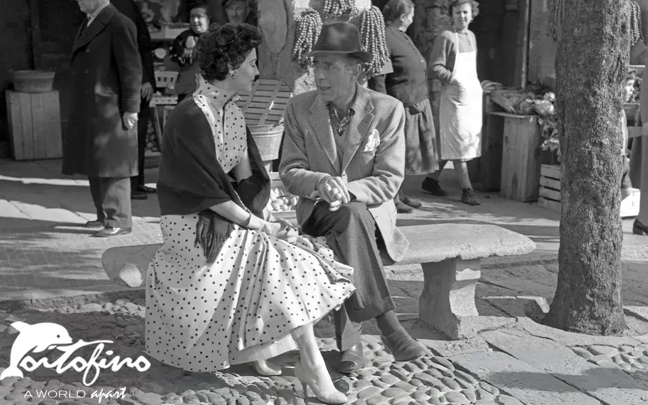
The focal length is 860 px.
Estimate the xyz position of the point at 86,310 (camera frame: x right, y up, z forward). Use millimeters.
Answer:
(-1393, -630, 5013)

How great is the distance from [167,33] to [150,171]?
1.66 m

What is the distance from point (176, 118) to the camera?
151 inches

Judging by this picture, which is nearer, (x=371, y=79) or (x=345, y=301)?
(x=345, y=301)

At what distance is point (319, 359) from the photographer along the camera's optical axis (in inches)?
148

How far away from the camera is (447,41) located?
7963 mm

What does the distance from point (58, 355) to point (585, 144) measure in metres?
2.94

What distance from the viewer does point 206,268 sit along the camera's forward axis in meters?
3.78

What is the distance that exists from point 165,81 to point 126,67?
351cm

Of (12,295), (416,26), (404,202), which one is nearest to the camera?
(12,295)

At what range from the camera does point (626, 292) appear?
220 inches

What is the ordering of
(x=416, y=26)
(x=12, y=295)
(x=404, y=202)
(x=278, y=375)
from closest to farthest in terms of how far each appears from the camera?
(x=278, y=375) → (x=12, y=295) → (x=404, y=202) → (x=416, y=26)

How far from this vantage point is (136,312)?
500 centimetres

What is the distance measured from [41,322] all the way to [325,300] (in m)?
1.82

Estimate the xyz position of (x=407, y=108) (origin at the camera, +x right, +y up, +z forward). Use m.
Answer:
(0.75, 0.84, 7.68)

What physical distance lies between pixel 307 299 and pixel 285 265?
7.3 inches

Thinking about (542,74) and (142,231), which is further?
(542,74)

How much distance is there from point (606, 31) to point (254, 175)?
6.55 feet

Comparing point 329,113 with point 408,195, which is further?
point 408,195

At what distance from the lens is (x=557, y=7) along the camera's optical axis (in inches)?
337

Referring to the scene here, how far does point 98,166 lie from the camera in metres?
6.45

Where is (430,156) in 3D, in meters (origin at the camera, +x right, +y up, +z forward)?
(0.99, 0.43, 7.91)

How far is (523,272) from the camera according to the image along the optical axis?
604 centimetres
